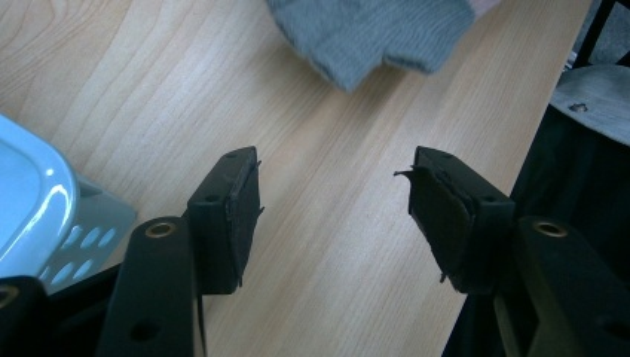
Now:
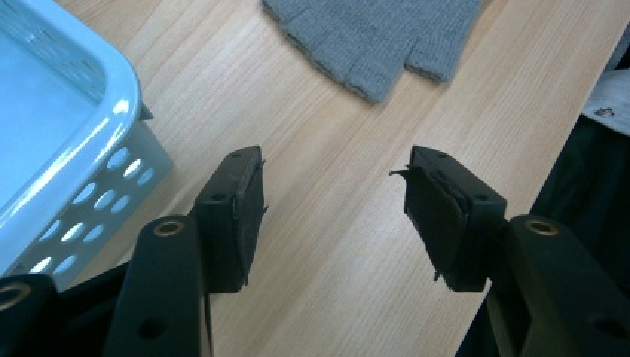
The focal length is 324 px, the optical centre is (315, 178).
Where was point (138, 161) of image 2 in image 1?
[95, 229]
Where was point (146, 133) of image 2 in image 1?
[99, 202]
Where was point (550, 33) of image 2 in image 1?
[508, 41]
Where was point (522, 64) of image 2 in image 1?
[482, 76]
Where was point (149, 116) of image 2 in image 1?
[96, 192]
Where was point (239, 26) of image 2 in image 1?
[195, 62]
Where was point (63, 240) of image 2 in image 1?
hidden
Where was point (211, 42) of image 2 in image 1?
[167, 82]
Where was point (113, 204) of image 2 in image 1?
[74, 272]
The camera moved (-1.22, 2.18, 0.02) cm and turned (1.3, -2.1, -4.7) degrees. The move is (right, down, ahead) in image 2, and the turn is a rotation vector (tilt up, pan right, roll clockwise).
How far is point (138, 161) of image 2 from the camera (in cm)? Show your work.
Match in image 1: (95, 229)
Lens distortion: small
Without the rotation = (95, 229) rotated by (-1.3, 2.1, 4.7) degrees = (108, 218)
Shift in y = 218 - 161 = 57 px
Pixels from centre = 218 - 178 = 40 px
Depth = (focal length · move down - pixels from centre · move ahead) / shift = (324 · 2.18 - 40 · 0.02) / 57 = (706.32 - 0.8) / 57 = 705.52 / 57 = 12.4 cm
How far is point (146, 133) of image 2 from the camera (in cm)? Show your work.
Match in image 1: (99, 202)
Lens distortion: small
Without the rotation = (99, 202) rotated by (-1.3, 2.1, 4.7) degrees = (114, 192)
Shift in y = 192 - 133 = 59 px
Pixels from centre = 192 - 178 = 14 px
Depth = (focal length · move down - pixels from centre · move ahead) / shift = (324 · 2.18 - 14 · 0.02) / 59 = (706.32 - 0.28) / 59 = 706.04 / 59 = 12.0 cm
